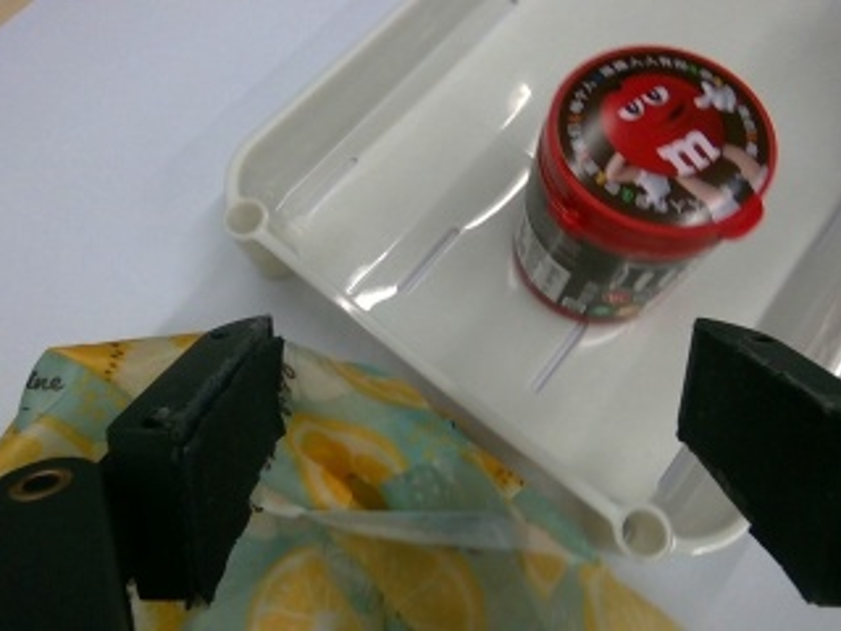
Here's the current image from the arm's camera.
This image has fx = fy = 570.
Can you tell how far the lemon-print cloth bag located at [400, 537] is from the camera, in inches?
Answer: Roughly 5 inches.
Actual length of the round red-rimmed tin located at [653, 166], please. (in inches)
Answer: Roughly 4 inches.
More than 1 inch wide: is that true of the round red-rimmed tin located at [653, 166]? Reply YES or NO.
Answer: YES.
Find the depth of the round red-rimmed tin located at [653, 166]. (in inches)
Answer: Roughly 6 inches.
